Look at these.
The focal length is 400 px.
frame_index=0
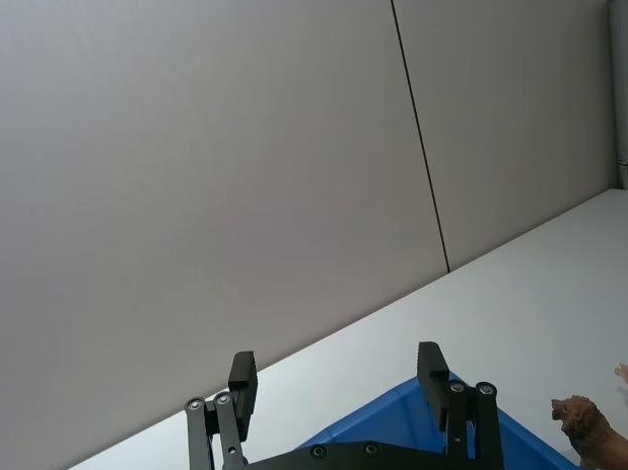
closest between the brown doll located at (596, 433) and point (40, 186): the brown doll located at (596, 433)
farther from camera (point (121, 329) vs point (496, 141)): point (496, 141)
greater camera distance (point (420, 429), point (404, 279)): point (404, 279)
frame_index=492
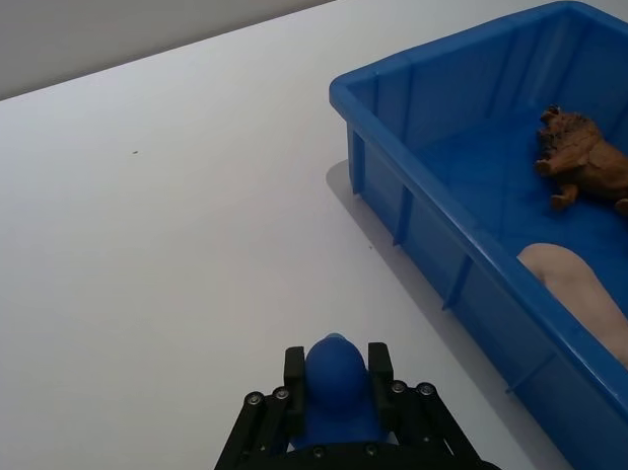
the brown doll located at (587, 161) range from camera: 0.217 meters
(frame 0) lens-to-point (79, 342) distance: 0.477 meters
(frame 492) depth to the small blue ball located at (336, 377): 0.155 meters
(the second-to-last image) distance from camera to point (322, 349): 0.578 meters
